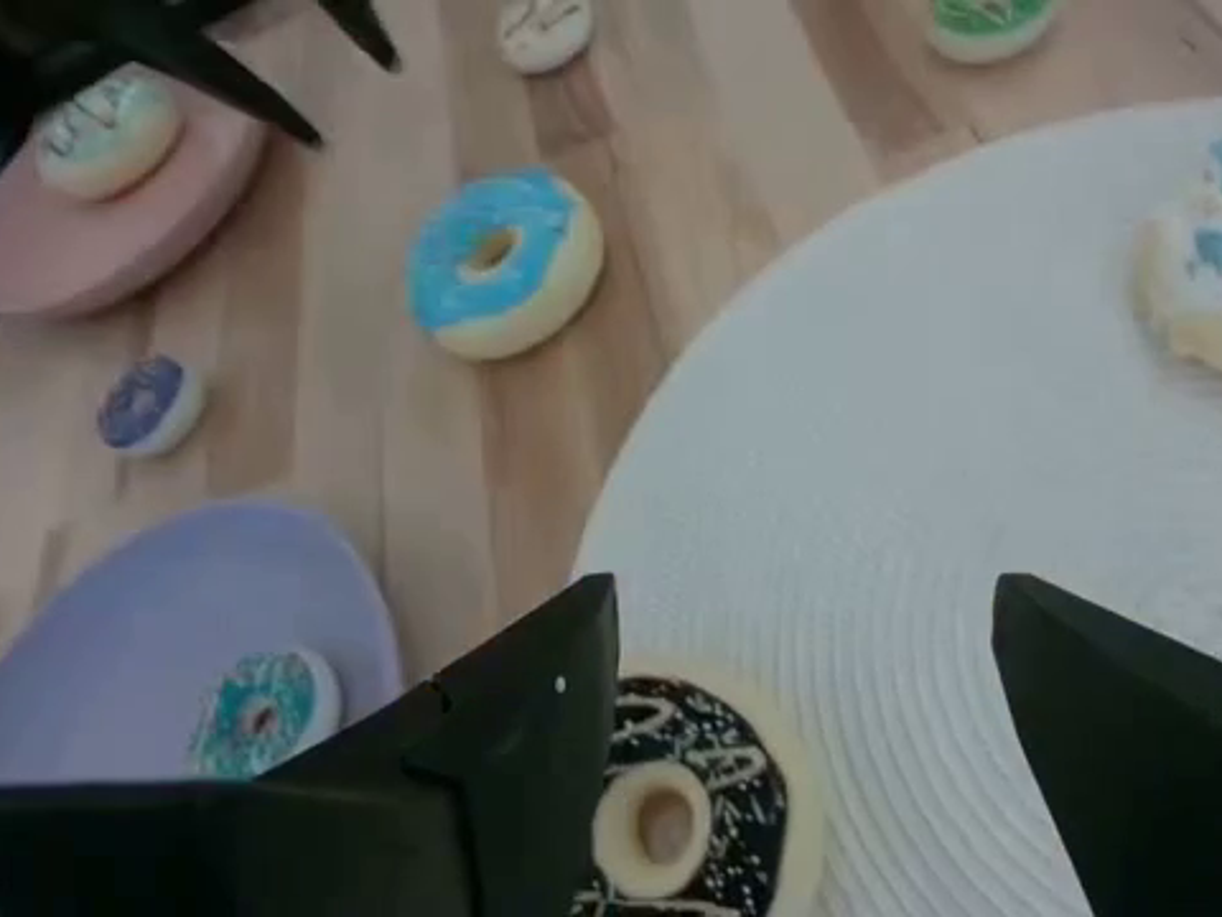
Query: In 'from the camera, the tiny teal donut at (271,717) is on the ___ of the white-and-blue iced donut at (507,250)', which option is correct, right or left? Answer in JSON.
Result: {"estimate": "left"}
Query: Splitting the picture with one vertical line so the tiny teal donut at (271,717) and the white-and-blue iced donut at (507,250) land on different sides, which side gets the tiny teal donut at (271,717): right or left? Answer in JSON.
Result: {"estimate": "left"}
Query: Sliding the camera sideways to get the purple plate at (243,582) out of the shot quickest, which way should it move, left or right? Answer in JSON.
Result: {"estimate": "right"}
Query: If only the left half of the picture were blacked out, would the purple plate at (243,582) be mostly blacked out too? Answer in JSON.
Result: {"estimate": "yes"}
